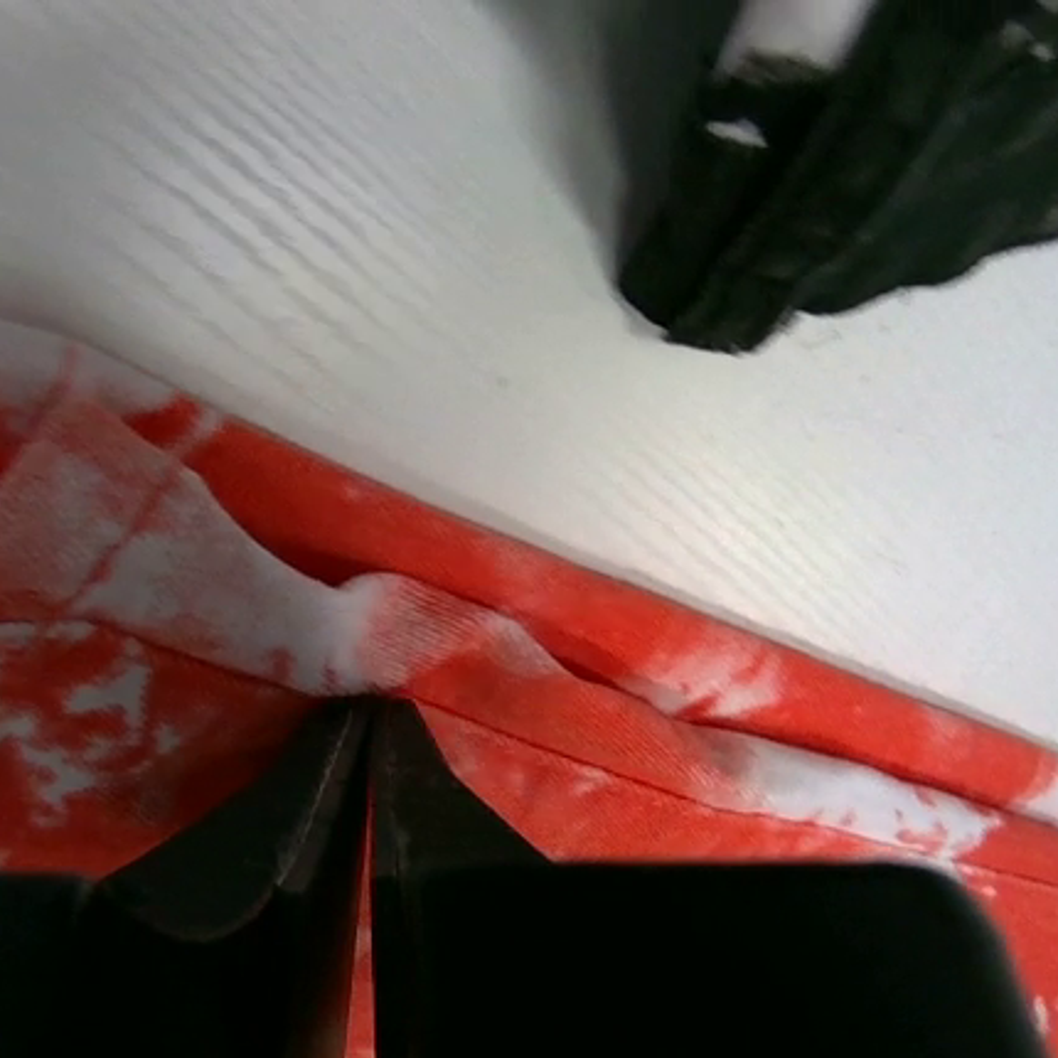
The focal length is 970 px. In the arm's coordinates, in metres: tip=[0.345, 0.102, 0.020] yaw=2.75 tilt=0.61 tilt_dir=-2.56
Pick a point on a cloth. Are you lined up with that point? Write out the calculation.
Cloth: pixel (97, 591)
Where the gripper would land if lowered straight down: (370, 716)
Gap right in the picture: about -0.038 m
Gap up in the picture: about 0.027 m
Picture right, in the arm's axes = (cos(yaw), sin(yaw)) = (cos(2.75), sin(2.75)) = (-0.924, 0.382)
Picture up, in the arm's axes = (-sin(yaw), cos(yaw)) = (-0.382, -0.924)
Move = gap right * picture right + gap up * picture up = -0.038 * (-0.924, 0.382) + 0.027 * (-0.382, -0.924) = (0.025, -0.039) m
New position = tip + move = (0.345, 0.102) + (0.025, -0.039) = (0.370, 0.063) m
Distance to move = sqrt(0.025^2 + (-0.039)^2) = 0.046 m
Lined up (within 0.02 m)? 0.046 >= 0.02, so no
